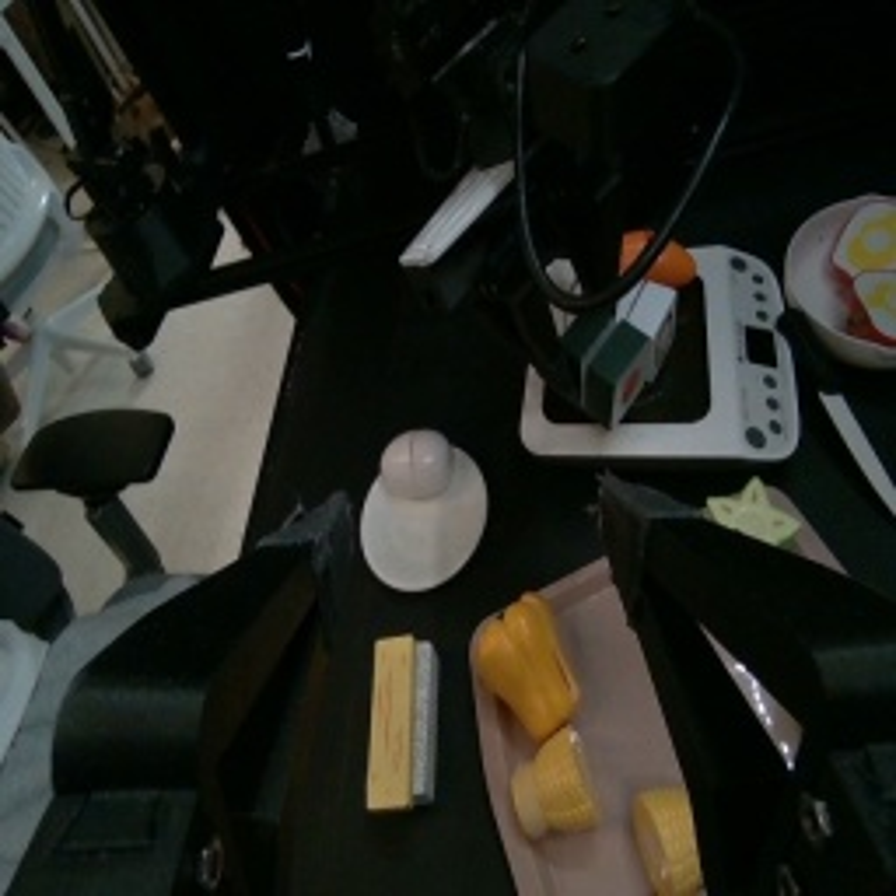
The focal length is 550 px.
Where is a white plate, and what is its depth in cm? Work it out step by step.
Pixel: (439, 530)
Edges: (366, 549), (483, 503)
Size in the image = √((483 − 366)² + (549 − 503)²) = 126 px
Actual size ≈ 9.4 cm
Distance from the camera = focal length × actual size / size in the image = 550 × 9.4 / 126 = 41.0 cm
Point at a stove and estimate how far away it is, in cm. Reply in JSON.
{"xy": [740, 355], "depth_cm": 40.4}
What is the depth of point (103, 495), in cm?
66.9
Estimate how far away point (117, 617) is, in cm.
63.5
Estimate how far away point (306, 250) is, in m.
0.639
